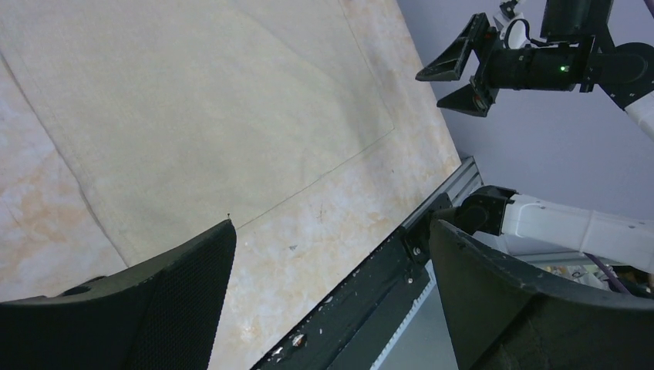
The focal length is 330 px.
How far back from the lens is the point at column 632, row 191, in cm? 67.7
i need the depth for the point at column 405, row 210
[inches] 23.4
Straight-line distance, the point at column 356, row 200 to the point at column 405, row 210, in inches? 5.0
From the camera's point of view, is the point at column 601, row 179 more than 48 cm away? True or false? true
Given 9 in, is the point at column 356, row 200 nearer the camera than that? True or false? false
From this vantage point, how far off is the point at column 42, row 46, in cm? 27.6
